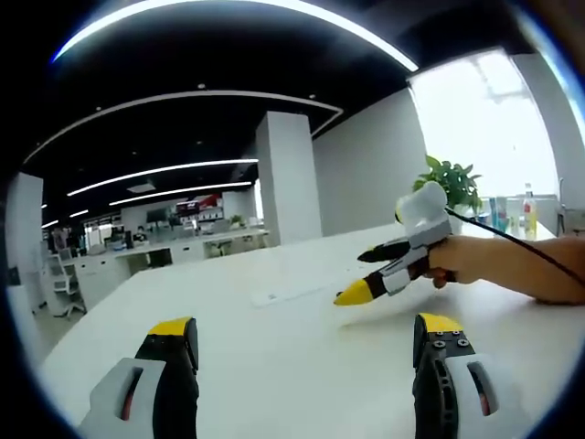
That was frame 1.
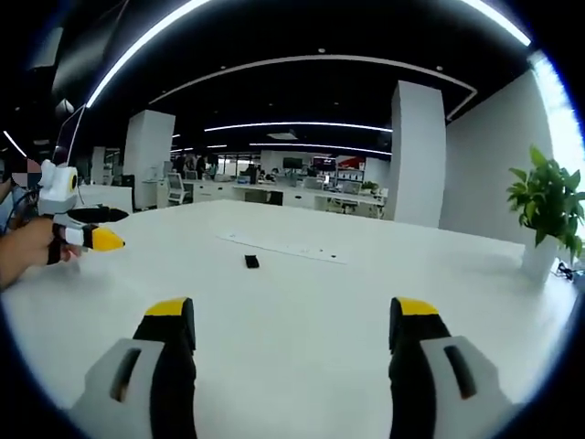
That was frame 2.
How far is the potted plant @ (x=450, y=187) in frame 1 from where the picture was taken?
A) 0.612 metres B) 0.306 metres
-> A
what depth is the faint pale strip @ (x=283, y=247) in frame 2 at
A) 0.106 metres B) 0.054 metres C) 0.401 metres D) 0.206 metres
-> C
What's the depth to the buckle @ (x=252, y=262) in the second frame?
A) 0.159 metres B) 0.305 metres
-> B
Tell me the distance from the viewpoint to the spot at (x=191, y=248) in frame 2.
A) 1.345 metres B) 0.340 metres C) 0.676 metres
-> B
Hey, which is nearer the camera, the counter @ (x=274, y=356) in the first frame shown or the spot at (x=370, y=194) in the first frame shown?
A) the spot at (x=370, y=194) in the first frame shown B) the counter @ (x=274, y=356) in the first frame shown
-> B
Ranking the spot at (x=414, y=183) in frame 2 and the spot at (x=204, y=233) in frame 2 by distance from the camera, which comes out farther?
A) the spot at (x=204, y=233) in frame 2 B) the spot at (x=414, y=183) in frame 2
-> B
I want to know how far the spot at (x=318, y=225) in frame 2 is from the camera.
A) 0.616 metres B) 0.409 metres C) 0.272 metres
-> A
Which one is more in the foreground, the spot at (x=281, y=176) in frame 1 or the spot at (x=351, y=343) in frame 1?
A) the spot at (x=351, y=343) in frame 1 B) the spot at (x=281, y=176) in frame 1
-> A
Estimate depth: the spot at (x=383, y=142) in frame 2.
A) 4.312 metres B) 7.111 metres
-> A
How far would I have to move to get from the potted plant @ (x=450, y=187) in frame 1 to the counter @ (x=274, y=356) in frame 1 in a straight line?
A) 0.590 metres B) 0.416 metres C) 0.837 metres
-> C
